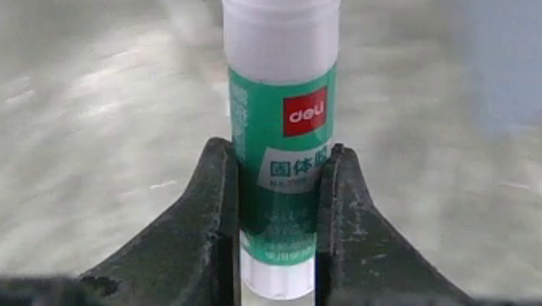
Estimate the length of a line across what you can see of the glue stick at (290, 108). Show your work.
Physical size ≈ 1.8 cm
Endpoints: (230, 108), (333, 108)
Size in the image = 333 − 230 = 103 px
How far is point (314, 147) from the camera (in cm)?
12.8
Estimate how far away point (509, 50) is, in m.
0.23
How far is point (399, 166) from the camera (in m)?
0.23
